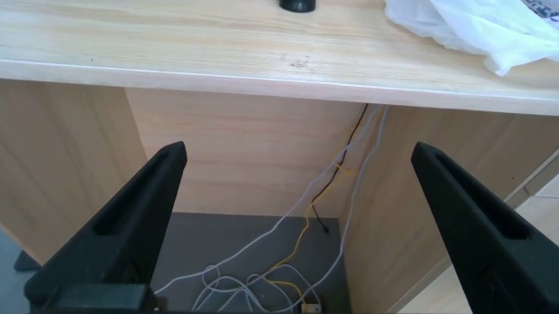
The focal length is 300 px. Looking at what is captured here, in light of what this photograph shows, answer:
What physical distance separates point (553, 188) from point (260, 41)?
41.9 centimetres

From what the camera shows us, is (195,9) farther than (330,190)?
No

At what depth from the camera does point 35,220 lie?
0.52 meters

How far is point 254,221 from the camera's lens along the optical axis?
3.898 feet

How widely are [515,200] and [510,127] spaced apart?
0.10 m

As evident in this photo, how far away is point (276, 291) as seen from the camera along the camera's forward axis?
1.03m

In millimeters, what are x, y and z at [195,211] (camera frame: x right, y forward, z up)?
(-350, 1205, -224)

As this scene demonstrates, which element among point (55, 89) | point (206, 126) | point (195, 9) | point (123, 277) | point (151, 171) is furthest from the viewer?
point (206, 126)

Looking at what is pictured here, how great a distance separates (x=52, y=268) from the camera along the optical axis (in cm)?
6.9

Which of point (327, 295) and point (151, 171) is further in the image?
point (327, 295)

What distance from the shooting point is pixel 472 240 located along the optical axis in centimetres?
9.3

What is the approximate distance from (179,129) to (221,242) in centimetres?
47.2

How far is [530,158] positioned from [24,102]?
77.0cm

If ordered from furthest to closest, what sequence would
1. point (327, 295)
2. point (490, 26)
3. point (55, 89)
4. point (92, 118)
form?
point (327, 295), point (92, 118), point (55, 89), point (490, 26)

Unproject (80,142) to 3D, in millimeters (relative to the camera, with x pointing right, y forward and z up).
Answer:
(-430, 629, 31)

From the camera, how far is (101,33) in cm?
32.3

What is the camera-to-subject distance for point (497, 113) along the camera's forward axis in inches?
17.78

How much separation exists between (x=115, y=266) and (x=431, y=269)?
661 millimetres

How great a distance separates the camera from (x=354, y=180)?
3.458 ft

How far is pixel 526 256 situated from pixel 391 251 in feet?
2.48

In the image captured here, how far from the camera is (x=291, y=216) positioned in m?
1.21

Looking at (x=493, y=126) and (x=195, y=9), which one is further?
(x=493, y=126)

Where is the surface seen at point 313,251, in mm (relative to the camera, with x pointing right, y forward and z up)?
(124, 1134, -364)
